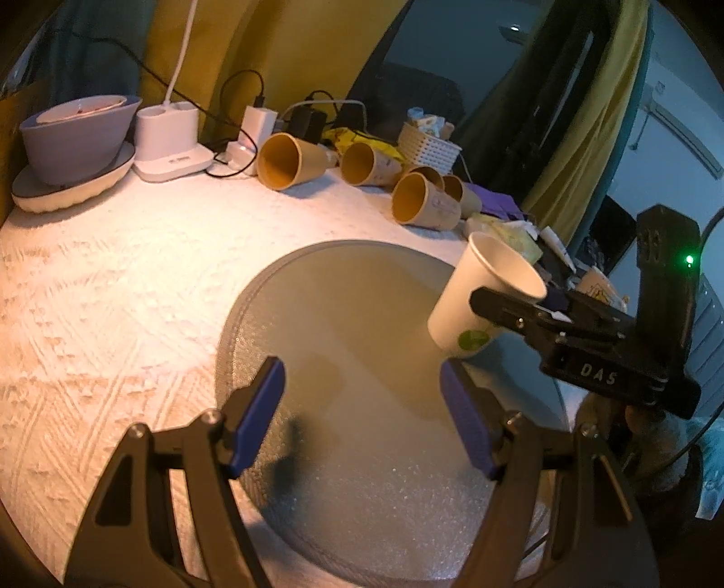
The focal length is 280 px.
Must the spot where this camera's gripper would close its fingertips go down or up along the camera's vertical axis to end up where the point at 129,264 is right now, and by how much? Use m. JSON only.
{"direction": "up", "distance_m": 0.055}

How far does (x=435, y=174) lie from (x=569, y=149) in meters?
0.92

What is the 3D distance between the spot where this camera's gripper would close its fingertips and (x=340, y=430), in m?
0.05

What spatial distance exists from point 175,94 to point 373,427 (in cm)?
43.3

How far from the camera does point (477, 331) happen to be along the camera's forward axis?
18.8cm

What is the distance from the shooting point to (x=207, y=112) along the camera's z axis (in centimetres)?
28.3

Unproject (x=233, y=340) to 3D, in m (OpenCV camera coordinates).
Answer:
(-0.078, 0.031, 0.157)

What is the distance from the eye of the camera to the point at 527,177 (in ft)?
3.15

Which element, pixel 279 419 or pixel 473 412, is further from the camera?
pixel 279 419

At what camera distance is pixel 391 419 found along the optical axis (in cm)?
15.8

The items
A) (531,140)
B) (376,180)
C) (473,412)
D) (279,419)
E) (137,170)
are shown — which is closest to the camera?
(473,412)

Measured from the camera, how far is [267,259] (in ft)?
0.76

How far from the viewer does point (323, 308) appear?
204 mm

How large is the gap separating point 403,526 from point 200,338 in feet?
0.54

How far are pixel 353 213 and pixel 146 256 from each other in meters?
0.25

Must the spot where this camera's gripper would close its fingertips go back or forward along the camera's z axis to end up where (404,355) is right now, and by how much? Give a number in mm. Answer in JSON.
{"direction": "forward", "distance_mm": 69}

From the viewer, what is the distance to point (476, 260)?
0.17 metres

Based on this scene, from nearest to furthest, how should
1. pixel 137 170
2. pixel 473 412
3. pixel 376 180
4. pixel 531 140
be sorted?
pixel 473 412
pixel 137 170
pixel 376 180
pixel 531 140

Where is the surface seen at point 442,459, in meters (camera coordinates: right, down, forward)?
(0.053, 0.108, 0.147)

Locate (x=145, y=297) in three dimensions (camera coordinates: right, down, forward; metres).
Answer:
(-0.154, 0.005, 0.156)

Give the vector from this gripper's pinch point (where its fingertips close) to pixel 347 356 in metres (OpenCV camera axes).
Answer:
(-0.008, 0.009, 0.051)

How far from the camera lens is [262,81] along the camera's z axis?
11.22 inches

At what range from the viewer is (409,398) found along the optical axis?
0.17 meters

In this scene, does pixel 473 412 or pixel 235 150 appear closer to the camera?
pixel 473 412

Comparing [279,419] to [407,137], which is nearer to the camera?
[279,419]

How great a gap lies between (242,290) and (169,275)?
0.06m

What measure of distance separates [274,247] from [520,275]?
0.22 meters
